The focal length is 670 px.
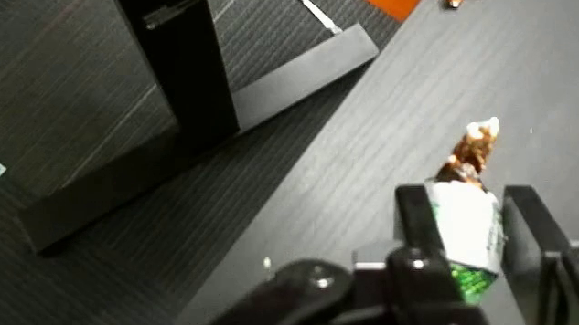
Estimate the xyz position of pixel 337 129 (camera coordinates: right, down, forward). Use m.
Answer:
(0.024, -0.017, 0.331)

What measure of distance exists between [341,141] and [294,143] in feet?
2.608

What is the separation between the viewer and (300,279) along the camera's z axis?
0.390ft

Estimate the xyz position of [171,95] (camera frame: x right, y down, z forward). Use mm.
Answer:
(-142, -82, 827)

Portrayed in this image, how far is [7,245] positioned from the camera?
3.578ft

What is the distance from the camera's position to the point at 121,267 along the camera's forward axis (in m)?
1.071

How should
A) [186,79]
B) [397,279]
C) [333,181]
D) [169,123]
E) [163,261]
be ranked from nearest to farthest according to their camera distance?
1. [397,279]
2. [333,181]
3. [186,79]
4. [163,261]
5. [169,123]

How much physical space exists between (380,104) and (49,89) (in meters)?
0.948

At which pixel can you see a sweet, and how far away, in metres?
(468,227), 0.161 metres

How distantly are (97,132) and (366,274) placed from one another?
1.067 meters

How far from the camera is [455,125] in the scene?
332 millimetres

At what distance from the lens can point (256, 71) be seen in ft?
3.834

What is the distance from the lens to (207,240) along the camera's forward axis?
42.49 inches

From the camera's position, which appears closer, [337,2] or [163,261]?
[163,261]

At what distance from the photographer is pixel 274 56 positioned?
1177 millimetres

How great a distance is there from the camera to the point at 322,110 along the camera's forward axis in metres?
1.138

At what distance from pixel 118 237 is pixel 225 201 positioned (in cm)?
17.5

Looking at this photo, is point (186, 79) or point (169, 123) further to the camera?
point (169, 123)
